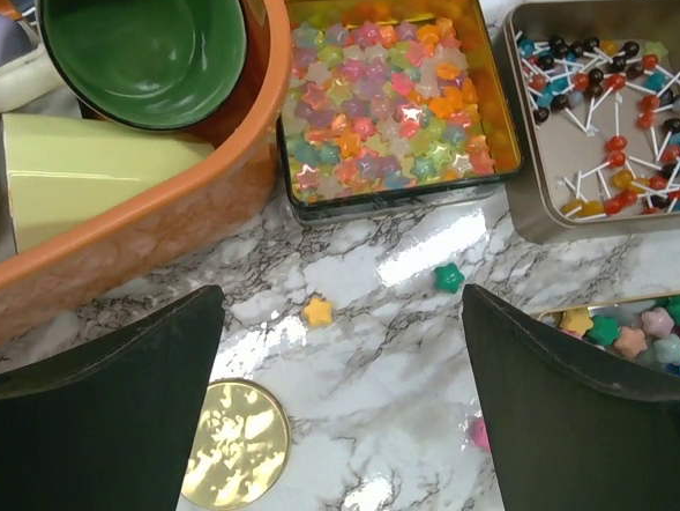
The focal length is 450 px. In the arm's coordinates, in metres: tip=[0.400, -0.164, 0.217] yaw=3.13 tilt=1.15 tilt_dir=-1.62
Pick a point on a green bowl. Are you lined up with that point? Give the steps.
Green bowl: at (141, 26)
Where the gripper would land if it went straight down: (326, 335)
Offset right in the picture ≈ -0.133 m
Offset up in the picture ≈ 0.202 m
Picture right, in the arm's axes = (cos(yaw), sin(yaw)) = (cos(3.13), sin(3.13)) = (-1.000, 0.012)
Picture up, in the arm's axes = (-sin(yaw), cos(yaw)) = (-0.012, -1.000)
Move = offset right * picture right + offset up * picture up = -0.133 * (-1.000, 0.012) + 0.202 * (-0.012, -1.000) = (0.131, -0.204) m
Target = tip + move = (0.400, -0.164) + (0.131, -0.204) = (0.531, -0.368) m
Distance to move = sqrt(0.131^2 + (-0.204)^2) = 0.242 m
Lined up (within 0.02 m)? 0.242 >= 0.02, so no
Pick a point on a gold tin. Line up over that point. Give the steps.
Gold tin: at (501, 95)
Where the gripper would land if it went straight down: (326, 335)
Offset right in the picture ≈ 0.129 m
Offset up in the picture ≈ 0.178 m
Picture right, in the arm's axes = (cos(yaw), sin(yaw)) = (cos(3.13), sin(3.13)) = (-1.000, 0.012)
Picture up, in the arm's axes = (-sin(yaw), cos(yaw)) = (-0.012, -1.000)
Move = offset right * picture right + offset up * picture up = 0.129 * (-1.000, 0.012) + 0.178 * (-0.012, -1.000) = (-0.131, -0.176) m
Target = tip + move = (0.400, -0.164) + (-0.131, -0.176) = (0.269, -0.340) m
Distance to move = sqrt((-0.131)^2 + (-0.176)^2) = 0.219 m
Lined up to begin with (within 0.02 m)? 0.219 >= 0.02, so no
